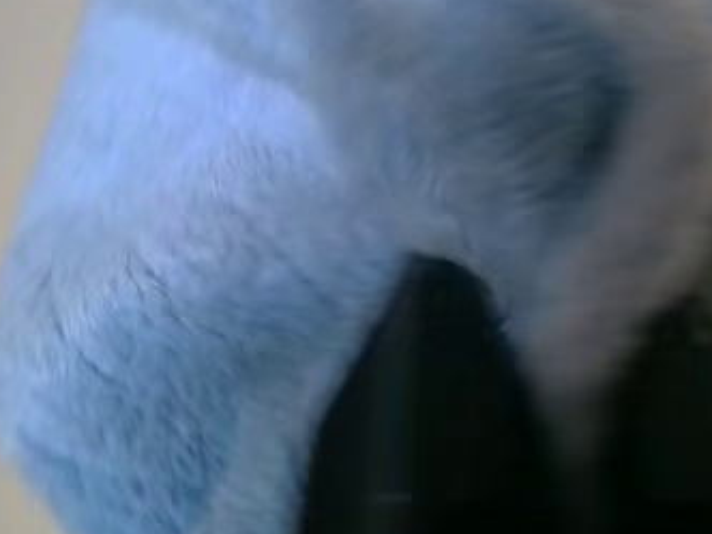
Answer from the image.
**Please report the distance between the lens and the spot at pixel x=384, y=67. [cm] Leave out the unit.**
7.9

**Camera distance of the spot at pixel x=97, y=121, in cm? Leave out the unit.**
11.5

**What's the distance to the spot at pixel x=232, y=333 from the camera position, in cm? Leave out the unit.**
9.9

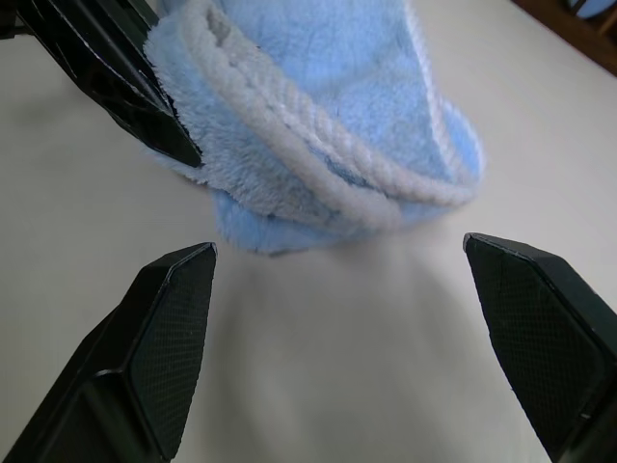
**Please report the distance between the lens and the spot at pixel x=332, y=186. [cm] Leave out the unit.**
10.8

**Camera distance of the spot at pixel x=172, y=29, in cm? Leave out the unit.**
10.6

**What's the distance to the spot at pixel x=528, y=286 from the camera position, in cm? Leave out the unit.**
7.5

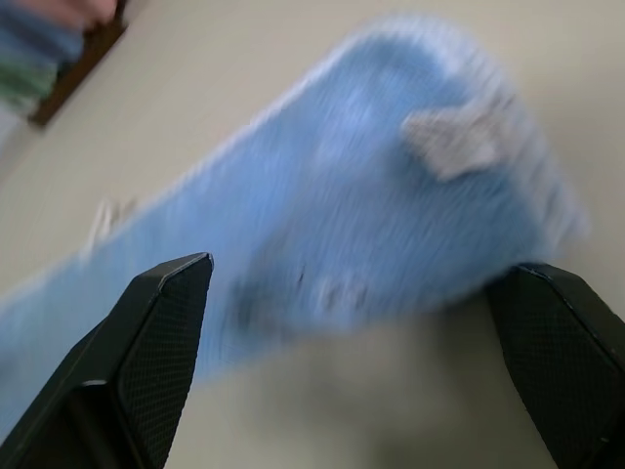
**Please report the distance between the lens and the spot at pixel x=335, y=392. [cm] Leave out the unit.**
9.9

**Camera distance of the spot at pixel x=529, y=275, in cm? Leave out the unit.**
7.4

**What's the distance to the spot at pixel x=553, y=343 from the camera position, in cm? Leave out the unit.**
7.0

